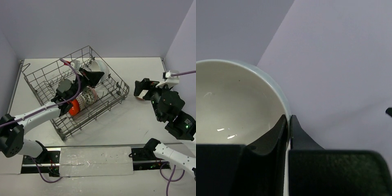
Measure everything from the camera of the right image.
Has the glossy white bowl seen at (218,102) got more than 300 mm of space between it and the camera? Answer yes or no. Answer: No.
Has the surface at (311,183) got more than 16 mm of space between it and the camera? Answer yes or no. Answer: Yes.
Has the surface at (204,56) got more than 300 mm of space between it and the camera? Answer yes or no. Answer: Yes.
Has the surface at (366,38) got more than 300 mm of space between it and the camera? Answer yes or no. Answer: Yes.
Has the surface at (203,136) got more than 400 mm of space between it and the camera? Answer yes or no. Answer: No.
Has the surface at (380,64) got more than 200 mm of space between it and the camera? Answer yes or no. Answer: Yes.
